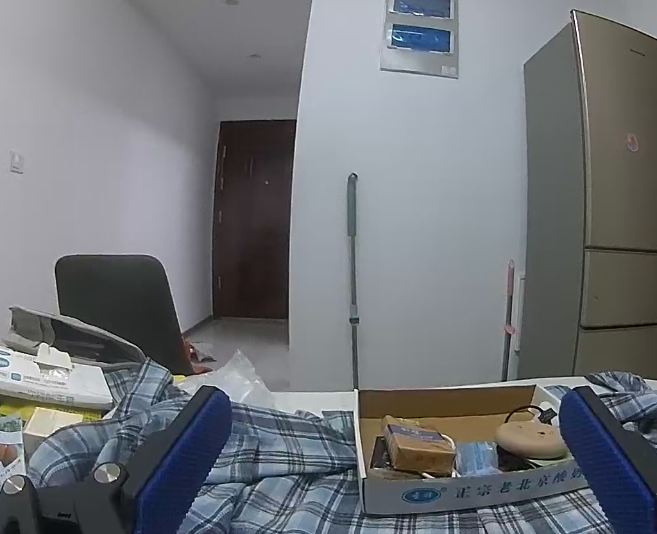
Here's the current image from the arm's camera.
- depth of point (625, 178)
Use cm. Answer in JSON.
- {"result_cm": 95}
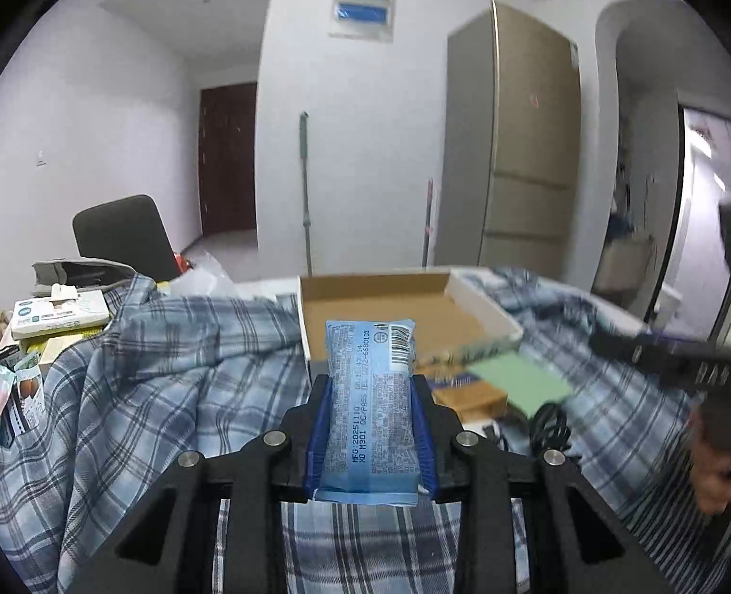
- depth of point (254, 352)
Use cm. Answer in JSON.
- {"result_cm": 29}
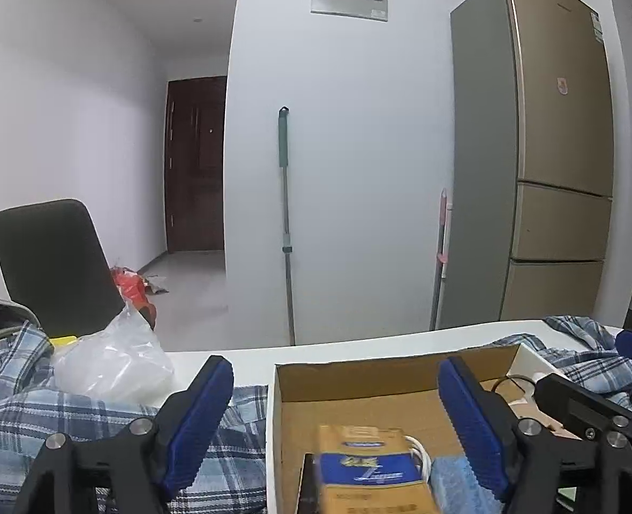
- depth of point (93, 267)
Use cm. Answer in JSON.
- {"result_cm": 69}
